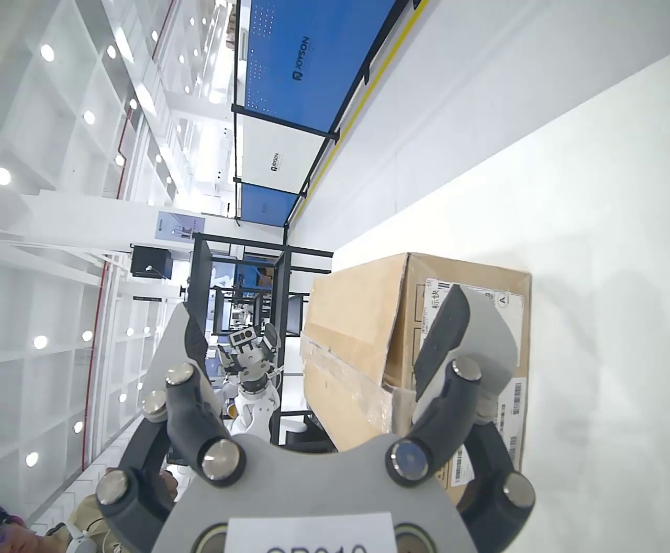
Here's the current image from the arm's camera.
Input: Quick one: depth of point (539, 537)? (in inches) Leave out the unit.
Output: 9.2
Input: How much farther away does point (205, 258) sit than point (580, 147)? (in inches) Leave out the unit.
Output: 31.2
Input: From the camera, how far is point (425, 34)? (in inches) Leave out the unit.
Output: 58.3
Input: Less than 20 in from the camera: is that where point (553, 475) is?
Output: yes
